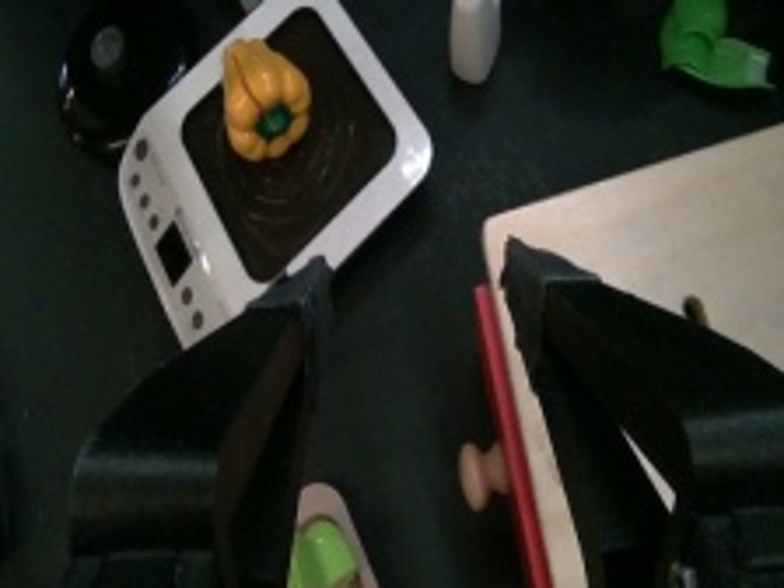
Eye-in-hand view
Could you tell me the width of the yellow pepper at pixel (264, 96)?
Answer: Roughly 4.9 cm.
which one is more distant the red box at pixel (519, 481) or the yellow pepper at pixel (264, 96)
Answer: The yellow pepper.
